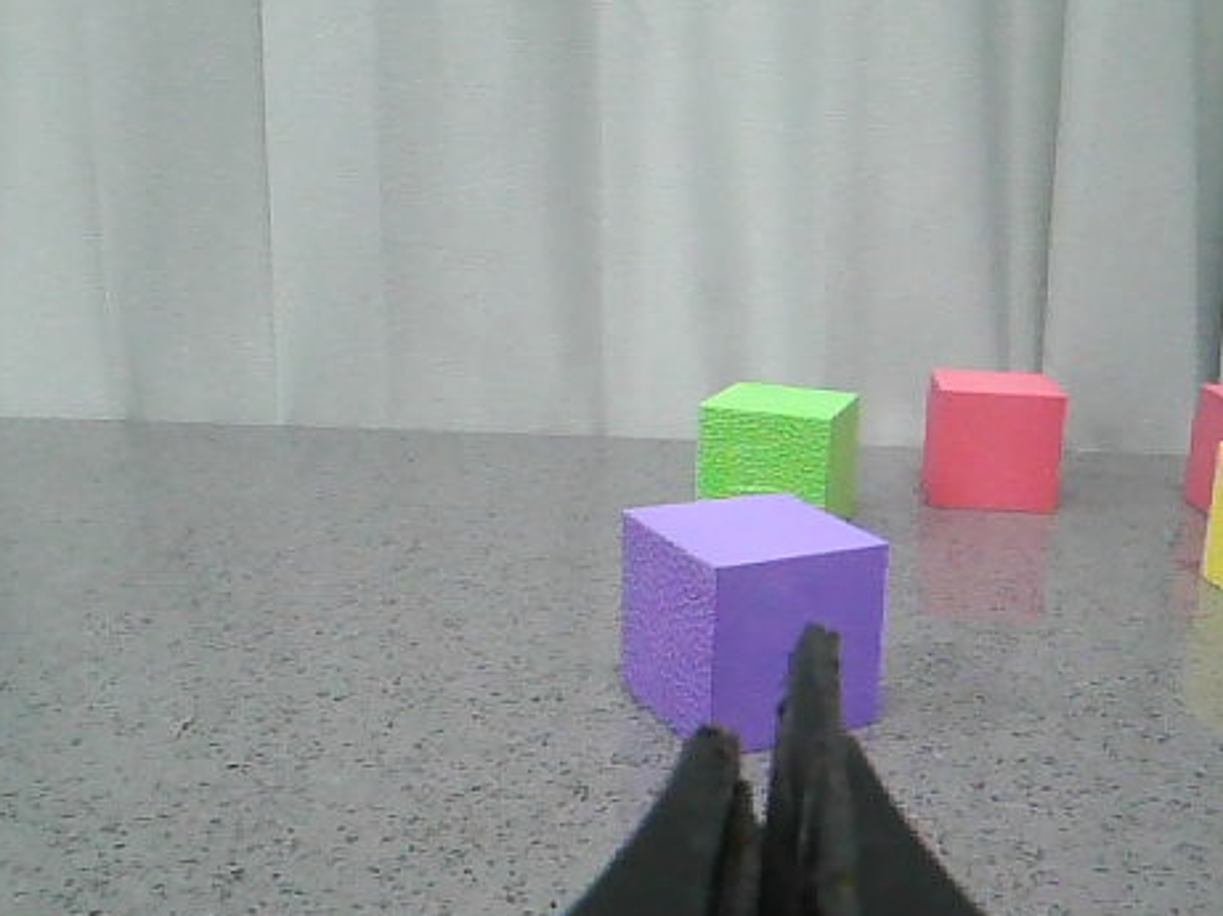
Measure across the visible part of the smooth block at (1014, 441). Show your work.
True size ≈ 6.6 cm
Opposite edges: (927, 436), (1063, 444)
Size in the image = √((1063 - 927)² + (444 - 436)²) = 136 px
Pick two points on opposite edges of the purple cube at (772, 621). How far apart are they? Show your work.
True size ≈ 8.0 cm
Opposite edges: (624, 618), (882, 624)
Size in the image = √((882 - 624)² + (624 - 618)²) = 258 px
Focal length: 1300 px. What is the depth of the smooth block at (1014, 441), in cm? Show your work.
Distance = focal length × true size / size in the image = 1300 × 6.6 / 136 = 63.1 cm
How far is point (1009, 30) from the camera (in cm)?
72.7
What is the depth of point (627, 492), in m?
0.647
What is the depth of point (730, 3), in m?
0.705
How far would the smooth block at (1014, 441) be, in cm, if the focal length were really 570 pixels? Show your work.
Distance = focal length × true size / size in the image = 570 × 6.6 / 136 = 27.7 cm
